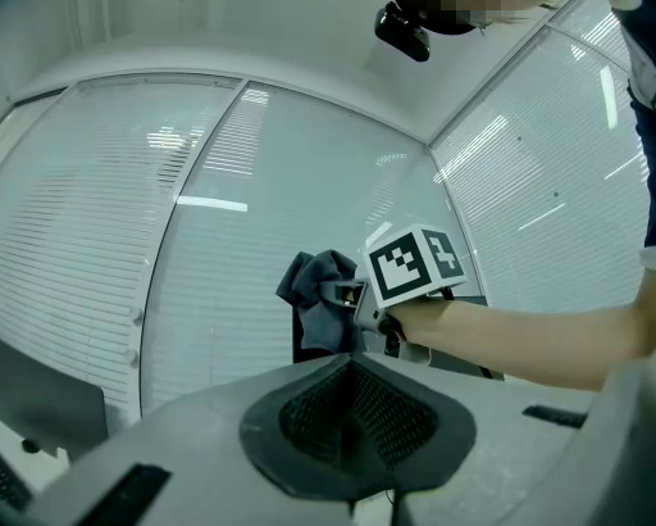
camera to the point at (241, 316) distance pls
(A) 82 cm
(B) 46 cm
B
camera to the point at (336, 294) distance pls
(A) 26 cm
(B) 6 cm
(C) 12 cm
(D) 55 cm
A
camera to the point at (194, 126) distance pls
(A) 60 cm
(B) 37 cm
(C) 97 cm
A
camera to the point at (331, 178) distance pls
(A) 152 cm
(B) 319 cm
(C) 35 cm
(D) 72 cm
D
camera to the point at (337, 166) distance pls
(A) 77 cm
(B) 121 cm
A
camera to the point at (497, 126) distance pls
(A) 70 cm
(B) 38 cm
A
